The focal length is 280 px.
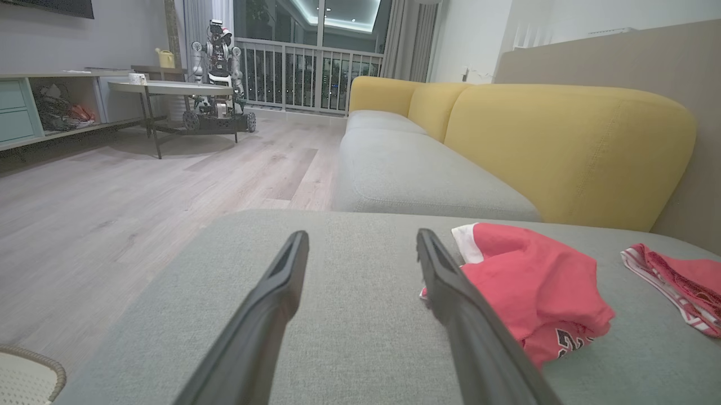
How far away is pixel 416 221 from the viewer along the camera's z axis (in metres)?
0.519

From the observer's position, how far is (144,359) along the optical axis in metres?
0.235

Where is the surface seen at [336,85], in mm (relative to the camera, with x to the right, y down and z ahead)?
(-346, -1861, 3934)

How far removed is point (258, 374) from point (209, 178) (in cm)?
180.4

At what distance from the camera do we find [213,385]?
0.056 meters

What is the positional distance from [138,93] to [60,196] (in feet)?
4.465

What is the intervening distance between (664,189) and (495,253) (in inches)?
29.87

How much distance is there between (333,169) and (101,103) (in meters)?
1.705

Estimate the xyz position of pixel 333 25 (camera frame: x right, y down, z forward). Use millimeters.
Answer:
(-361, -2553, 3629)

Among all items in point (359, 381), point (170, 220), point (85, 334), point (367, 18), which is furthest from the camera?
point (367, 18)

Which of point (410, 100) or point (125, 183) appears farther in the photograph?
point (410, 100)

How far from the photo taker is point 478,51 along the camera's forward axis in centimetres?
210.5

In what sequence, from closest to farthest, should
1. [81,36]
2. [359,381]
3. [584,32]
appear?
[359,381] < [584,32] < [81,36]

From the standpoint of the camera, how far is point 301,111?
13.349 feet

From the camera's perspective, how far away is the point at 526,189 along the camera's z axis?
897 mm

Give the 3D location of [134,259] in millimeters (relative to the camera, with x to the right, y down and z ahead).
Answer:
(-765, 150, 908)

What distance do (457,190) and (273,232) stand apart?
0.540m

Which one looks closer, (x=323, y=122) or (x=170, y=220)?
(x=170, y=220)

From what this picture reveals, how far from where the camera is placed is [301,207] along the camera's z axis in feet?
4.618

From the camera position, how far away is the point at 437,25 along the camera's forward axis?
328.0cm

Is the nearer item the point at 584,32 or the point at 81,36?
the point at 584,32

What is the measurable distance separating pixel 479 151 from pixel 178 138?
2.474 m

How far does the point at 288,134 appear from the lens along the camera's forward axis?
10.124 feet
